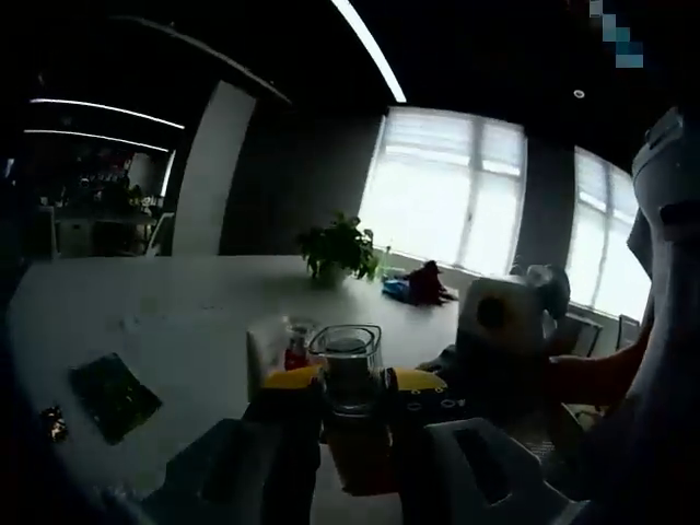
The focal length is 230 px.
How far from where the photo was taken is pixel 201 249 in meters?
2.50

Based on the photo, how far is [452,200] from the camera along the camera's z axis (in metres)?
2.33

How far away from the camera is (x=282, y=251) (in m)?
3.02

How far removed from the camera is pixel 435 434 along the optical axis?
0.05 meters

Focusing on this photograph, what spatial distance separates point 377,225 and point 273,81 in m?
2.40

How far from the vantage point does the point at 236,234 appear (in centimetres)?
328.5

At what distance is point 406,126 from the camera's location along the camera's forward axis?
247.6 centimetres

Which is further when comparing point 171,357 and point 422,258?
point 422,258

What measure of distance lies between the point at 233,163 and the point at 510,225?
11.279ft

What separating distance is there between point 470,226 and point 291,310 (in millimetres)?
2198

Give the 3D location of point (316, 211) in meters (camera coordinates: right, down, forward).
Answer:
(-0.485, -0.639, 2.850)

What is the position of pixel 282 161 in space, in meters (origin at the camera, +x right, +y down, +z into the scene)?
(-1.051, -1.465, 3.025)

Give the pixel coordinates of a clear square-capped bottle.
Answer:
(348, 377)

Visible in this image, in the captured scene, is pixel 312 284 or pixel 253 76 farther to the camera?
pixel 253 76

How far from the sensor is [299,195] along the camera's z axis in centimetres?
293.0

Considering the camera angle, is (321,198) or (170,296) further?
(321,198)

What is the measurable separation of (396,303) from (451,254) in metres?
1.59

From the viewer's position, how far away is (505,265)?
2.11m
